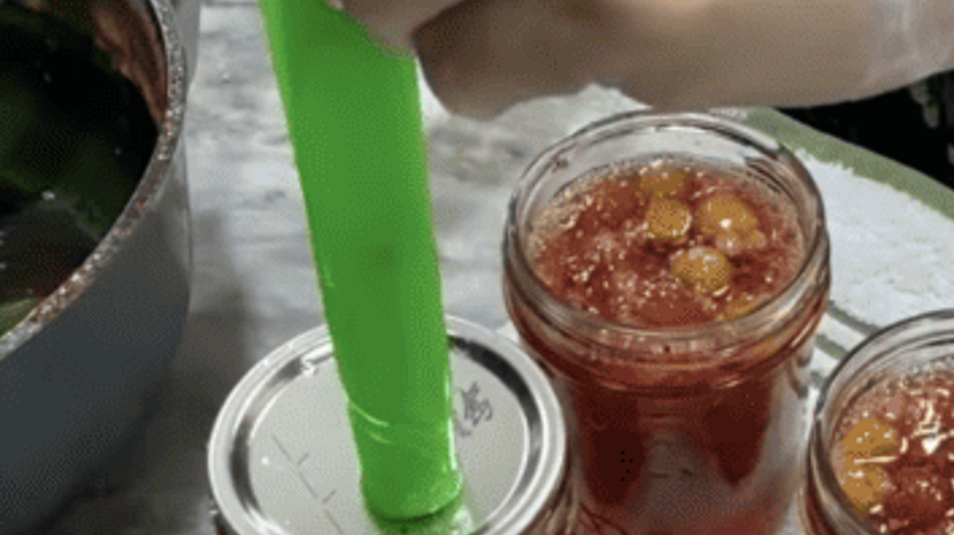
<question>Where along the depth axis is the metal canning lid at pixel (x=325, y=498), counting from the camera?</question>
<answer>47.2 centimeters</answer>
